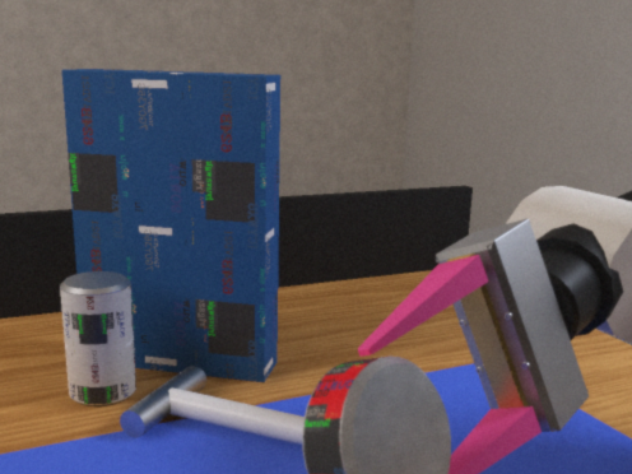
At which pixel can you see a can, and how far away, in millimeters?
(377, 442), 351 millimeters

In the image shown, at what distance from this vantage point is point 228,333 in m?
0.768

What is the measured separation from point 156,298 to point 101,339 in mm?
97

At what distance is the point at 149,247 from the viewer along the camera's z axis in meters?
0.763

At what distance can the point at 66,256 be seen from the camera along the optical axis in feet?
3.132

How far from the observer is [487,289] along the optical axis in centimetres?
46.3

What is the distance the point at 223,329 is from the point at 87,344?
0.143 m

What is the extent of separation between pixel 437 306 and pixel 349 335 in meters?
0.502

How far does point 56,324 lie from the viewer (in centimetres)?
92.4

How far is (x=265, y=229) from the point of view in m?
0.734

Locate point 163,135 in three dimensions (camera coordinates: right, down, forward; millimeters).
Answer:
(-151, -100, 732)

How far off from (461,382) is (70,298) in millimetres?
414

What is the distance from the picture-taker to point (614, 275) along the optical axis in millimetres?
526

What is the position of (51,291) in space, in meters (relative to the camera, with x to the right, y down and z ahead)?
(-0.347, 0.071, 0.956)

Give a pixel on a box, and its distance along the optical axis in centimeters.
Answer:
[182,209], 74.6 centimeters

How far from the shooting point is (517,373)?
0.466 m
